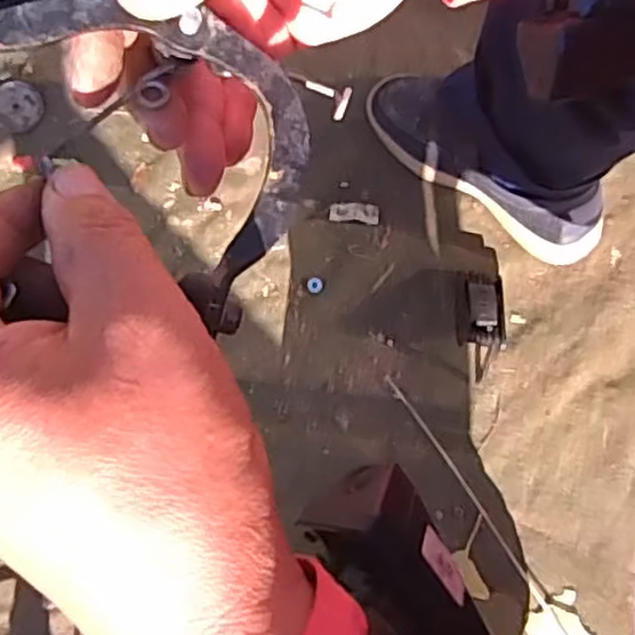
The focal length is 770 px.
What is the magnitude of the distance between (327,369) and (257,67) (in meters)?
0.573

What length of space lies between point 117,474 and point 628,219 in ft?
2.466

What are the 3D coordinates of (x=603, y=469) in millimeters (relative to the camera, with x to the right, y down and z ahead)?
(275, 146, 756)

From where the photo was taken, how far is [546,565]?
753mm

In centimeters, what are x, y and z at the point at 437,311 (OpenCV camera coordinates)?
(12.4, -0.7, 79.7)

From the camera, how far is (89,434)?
0.168m

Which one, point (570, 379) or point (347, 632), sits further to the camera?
point (570, 379)

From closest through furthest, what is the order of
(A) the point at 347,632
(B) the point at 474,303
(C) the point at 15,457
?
(C) the point at 15,457 < (A) the point at 347,632 < (B) the point at 474,303

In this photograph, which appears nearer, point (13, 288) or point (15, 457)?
point (15, 457)

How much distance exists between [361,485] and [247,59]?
0.134 metres

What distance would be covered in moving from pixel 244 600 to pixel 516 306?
65.8 cm

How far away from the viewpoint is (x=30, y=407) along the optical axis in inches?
6.56

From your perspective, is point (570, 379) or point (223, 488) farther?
point (570, 379)

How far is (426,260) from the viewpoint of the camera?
2.623 ft

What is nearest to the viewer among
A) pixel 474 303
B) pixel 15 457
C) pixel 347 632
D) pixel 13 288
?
pixel 15 457

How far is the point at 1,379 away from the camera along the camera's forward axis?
0.170 metres

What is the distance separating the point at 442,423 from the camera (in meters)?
0.783

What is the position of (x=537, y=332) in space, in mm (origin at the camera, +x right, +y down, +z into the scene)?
(221, 15, 782)

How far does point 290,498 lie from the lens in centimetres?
75.4

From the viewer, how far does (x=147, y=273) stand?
19.2 cm

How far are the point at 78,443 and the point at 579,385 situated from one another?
67.9 centimetres

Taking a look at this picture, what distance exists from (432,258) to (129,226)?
2.042 feet

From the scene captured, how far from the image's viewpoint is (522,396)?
2.543 feet
